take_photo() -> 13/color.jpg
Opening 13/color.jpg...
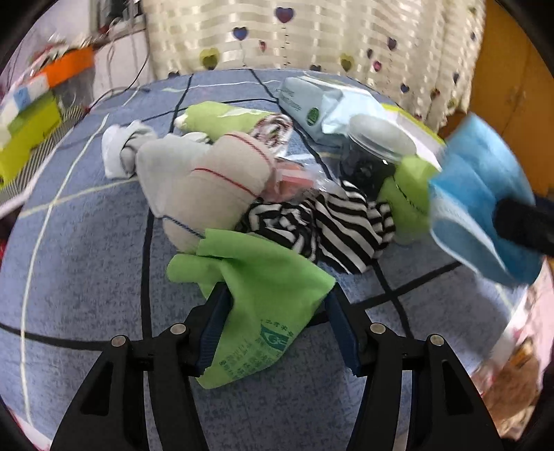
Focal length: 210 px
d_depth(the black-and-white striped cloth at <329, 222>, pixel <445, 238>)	77 millimetres
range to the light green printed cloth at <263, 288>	109 millimetres
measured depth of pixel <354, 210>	133 millimetres
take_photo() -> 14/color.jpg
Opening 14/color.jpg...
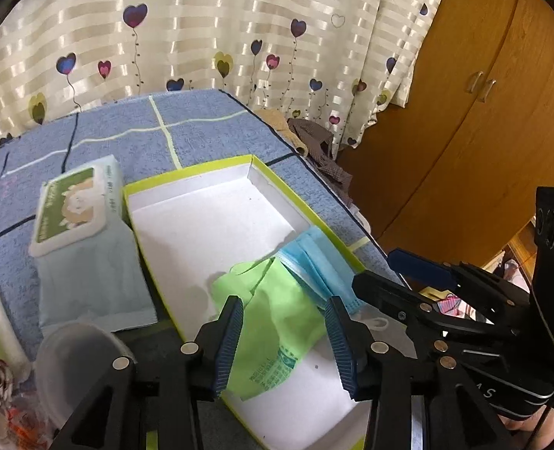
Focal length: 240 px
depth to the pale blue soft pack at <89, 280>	108 millimetres
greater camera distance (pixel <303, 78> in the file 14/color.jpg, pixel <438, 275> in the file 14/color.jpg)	pixel <303, 78> in the file 14/color.jpg
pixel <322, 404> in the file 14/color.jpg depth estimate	139 millimetres
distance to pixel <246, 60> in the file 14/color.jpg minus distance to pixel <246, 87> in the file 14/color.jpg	-77 millimetres
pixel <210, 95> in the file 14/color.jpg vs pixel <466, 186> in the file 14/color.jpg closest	pixel <210, 95> in the file 14/color.jpg
